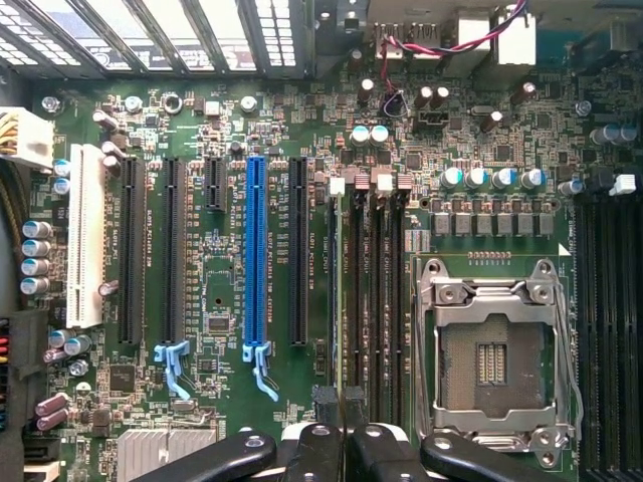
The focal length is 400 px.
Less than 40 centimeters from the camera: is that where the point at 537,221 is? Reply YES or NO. YES
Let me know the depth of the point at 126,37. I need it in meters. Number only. 0.166
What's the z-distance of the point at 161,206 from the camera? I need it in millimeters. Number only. 198
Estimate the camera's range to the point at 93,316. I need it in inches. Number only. 7.4
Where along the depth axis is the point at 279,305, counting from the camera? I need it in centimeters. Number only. 19.7
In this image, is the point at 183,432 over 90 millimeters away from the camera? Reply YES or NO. YES
